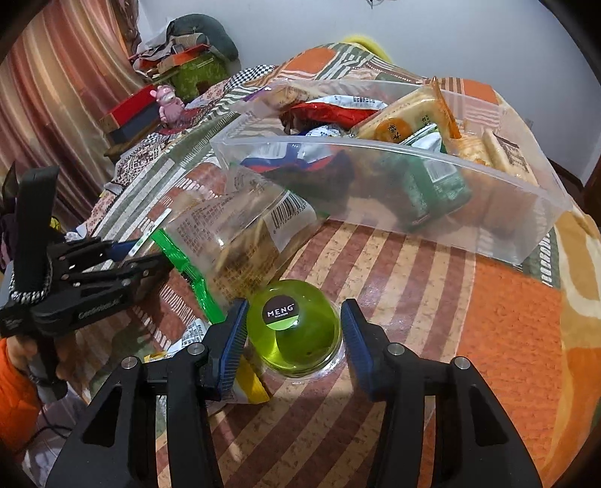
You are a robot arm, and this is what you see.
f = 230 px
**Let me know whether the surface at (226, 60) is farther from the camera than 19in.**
yes

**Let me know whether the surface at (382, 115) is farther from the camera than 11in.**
no

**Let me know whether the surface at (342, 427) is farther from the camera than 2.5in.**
yes

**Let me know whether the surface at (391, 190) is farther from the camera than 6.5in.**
no

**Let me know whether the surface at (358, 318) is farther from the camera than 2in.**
yes

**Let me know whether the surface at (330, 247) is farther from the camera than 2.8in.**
yes

